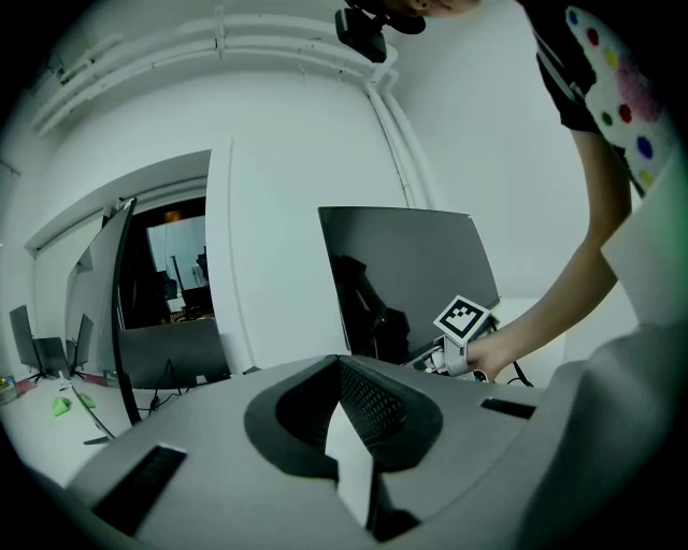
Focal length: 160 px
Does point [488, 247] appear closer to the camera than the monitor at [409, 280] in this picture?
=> no
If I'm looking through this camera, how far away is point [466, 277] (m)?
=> It's about 0.43 m away.
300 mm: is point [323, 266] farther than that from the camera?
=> yes
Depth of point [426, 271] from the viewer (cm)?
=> Around 38 cm.
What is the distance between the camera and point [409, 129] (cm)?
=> 98 cm.
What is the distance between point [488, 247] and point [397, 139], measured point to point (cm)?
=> Approximately 95 cm.
